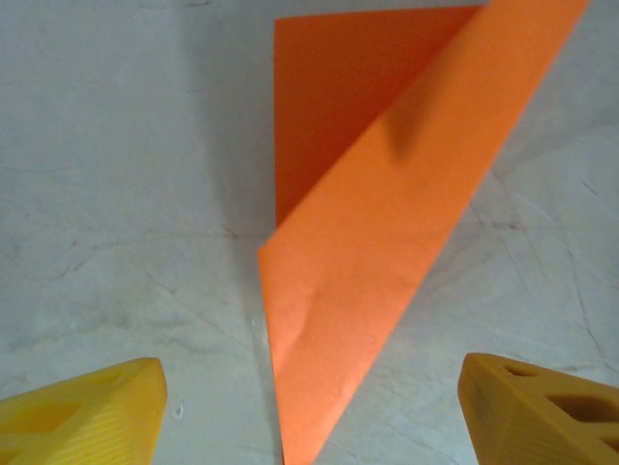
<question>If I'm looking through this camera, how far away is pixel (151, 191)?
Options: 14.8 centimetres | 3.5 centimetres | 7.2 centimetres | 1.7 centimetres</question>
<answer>14.8 centimetres</answer>
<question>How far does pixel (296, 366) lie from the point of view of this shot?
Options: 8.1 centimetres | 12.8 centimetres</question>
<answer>12.8 centimetres</answer>
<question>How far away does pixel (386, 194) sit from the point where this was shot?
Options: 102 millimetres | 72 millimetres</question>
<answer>102 millimetres</answer>
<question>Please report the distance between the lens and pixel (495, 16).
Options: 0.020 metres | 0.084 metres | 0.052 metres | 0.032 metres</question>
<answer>0.084 metres</answer>
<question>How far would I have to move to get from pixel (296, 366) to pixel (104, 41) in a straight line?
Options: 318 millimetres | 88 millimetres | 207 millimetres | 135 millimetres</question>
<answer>135 millimetres</answer>
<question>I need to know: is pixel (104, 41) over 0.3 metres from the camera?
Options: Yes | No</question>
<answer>No</answer>
